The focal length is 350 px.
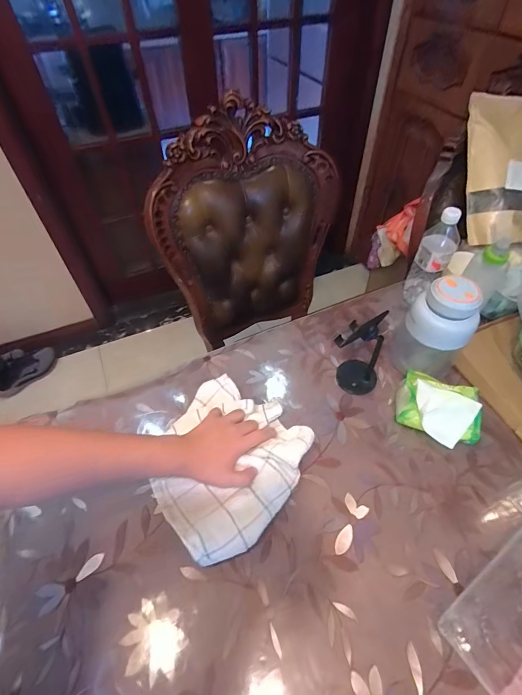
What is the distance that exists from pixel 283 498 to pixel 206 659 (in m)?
0.216

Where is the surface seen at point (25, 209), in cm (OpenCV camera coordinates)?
(-95.9, -56.2, 142.1)

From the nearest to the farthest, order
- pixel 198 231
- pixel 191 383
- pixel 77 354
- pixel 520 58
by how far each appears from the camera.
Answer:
pixel 191 383 < pixel 198 231 < pixel 520 58 < pixel 77 354

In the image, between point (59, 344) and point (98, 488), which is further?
point (59, 344)

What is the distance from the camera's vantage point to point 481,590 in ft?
1.483

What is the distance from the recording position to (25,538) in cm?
53.1

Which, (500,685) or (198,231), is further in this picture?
(198,231)

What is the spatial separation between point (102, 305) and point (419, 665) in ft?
6.387

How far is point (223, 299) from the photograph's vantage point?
1.047 metres

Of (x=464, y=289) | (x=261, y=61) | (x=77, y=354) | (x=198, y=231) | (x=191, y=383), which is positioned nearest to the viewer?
(x=464, y=289)

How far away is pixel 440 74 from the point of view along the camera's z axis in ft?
4.359

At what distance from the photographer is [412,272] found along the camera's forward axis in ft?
2.706

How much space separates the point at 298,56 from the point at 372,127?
0.514m

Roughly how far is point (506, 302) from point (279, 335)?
47.4cm

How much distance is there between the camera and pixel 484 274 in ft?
2.159

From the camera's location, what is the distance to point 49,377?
1.717 metres

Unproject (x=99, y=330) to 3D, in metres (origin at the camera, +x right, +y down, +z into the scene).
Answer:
(-0.871, -0.093, 1.886)

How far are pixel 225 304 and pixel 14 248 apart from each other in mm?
1100

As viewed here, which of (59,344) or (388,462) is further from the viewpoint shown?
(59,344)

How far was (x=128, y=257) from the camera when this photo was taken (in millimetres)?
1848

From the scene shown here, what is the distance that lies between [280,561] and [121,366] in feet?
5.060

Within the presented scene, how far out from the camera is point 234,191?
893 millimetres

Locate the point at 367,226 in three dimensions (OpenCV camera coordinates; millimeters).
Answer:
(613, -696, 2015)
